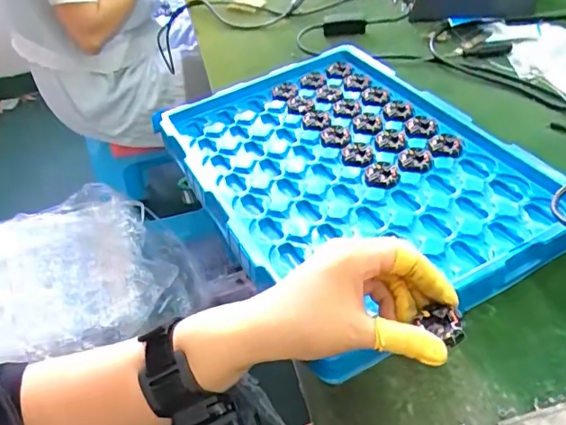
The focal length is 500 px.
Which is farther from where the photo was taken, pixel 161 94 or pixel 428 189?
pixel 161 94

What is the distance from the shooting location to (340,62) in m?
0.64

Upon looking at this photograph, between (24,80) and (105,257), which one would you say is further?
(24,80)

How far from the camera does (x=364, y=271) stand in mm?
323

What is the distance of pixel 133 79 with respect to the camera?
3.452 feet

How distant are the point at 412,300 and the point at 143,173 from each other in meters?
1.33

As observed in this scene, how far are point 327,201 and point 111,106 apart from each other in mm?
725

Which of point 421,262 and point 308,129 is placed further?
point 308,129

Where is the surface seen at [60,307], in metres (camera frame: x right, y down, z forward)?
(-0.358, 0.153, 0.798)

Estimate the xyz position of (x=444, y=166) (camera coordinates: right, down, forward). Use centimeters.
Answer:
(15.4, -4.4, 49.0)

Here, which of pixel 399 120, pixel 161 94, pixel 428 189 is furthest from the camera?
pixel 161 94

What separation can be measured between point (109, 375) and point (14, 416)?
0.198ft

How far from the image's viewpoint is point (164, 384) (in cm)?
31.6

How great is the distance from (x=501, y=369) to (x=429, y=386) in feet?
0.16

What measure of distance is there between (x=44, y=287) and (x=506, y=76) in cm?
75.2

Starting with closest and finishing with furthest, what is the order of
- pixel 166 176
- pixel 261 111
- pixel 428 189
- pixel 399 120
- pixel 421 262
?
1. pixel 421 262
2. pixel 428 189
3. pixel 399 120
4. pixel 261 111
5. pixel 166 176

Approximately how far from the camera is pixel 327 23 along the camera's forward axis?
71.4cm

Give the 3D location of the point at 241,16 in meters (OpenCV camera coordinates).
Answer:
(-0.072, -0.337, 0.866)

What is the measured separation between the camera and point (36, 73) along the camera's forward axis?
3.568ft

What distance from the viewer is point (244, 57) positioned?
84.9 centimetres

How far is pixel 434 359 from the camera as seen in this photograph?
0.997ft

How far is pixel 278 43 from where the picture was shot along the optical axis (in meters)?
0.85

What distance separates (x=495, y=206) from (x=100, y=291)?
1.977 feet
